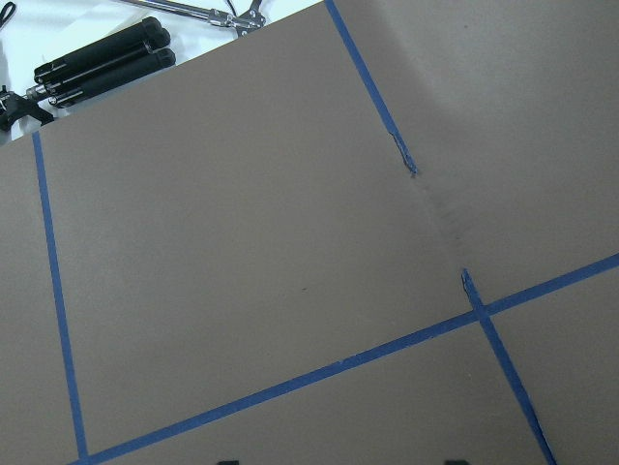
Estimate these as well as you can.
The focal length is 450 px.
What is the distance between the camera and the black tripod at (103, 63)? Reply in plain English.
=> The estimated depth of the black tripod at (103, 63) from the camera is 66.0cm.
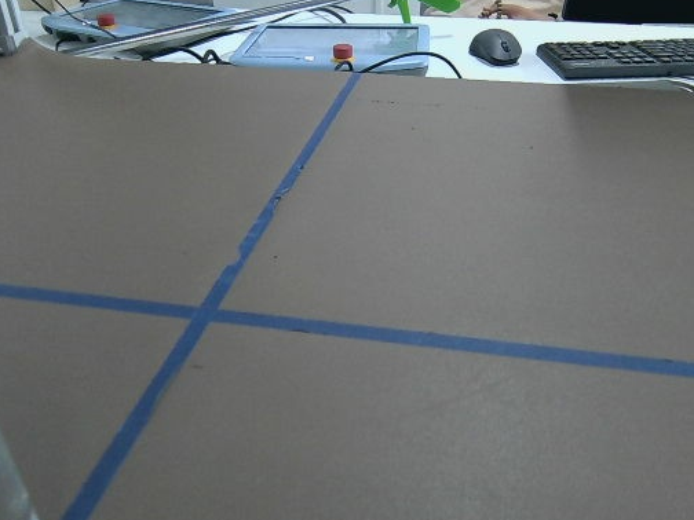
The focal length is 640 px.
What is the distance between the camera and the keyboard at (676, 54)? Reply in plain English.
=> The estimated depth of the keyboard at (676, 54) from the camera is 98.0cm.
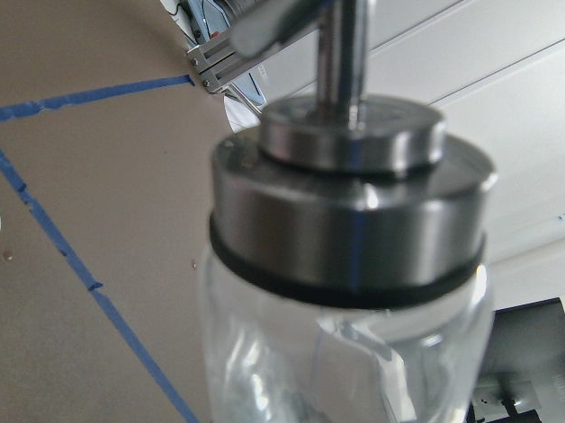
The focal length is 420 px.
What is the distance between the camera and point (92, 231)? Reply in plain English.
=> The estimated depth of point (92, 231) from the camera is 30.5cm.
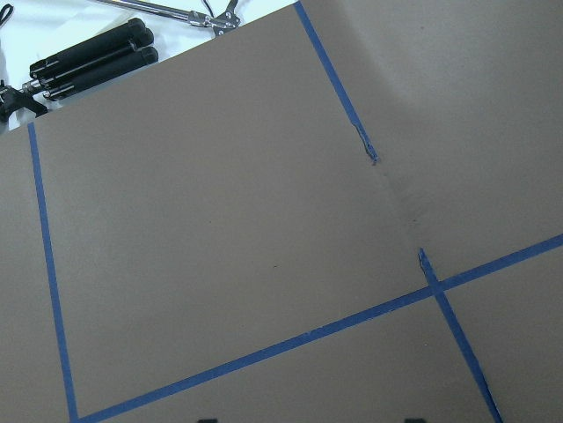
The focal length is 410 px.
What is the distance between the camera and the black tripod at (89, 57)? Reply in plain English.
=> The estimated depth of the black tripod at (89, 57) from the camera is 65.8cm.
